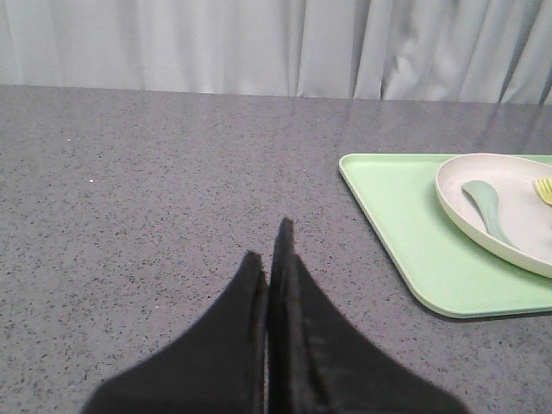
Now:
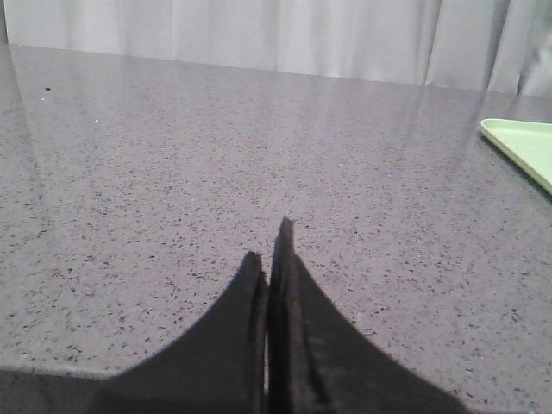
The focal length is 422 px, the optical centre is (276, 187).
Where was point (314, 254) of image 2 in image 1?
hidden
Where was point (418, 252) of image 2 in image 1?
hidden
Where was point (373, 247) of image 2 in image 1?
hidden
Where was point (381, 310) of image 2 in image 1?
out of view
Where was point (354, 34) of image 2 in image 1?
[221, 49]
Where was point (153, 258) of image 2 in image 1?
out of view
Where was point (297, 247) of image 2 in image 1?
hidden
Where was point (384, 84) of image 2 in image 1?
[257, 98]
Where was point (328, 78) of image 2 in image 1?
[201, 95]
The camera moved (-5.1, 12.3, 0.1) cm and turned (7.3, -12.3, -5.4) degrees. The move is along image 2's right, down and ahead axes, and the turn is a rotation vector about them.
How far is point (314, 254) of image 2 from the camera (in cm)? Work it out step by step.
Match in image 1: hidden, so can't triangulate
Depth ~ 26.1 cm
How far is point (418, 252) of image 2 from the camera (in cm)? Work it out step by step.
Match in image 1: hidden, so can't triangulate
Depth ~ 27.4 cm
